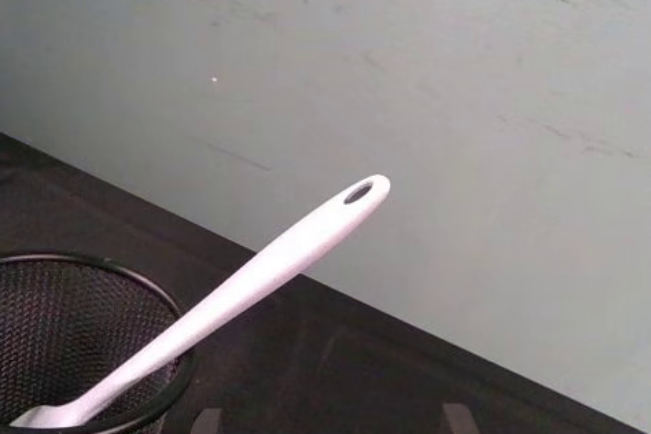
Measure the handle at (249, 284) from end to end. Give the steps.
Physical size ≈ 13.2 cm
Endpoints: (78, 413), (388, 180)
Size in the image = √((388 - 78)² + (413 - 180)²) = 388 px
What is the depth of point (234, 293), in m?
0.168
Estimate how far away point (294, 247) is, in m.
0.164
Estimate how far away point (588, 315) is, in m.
0.706
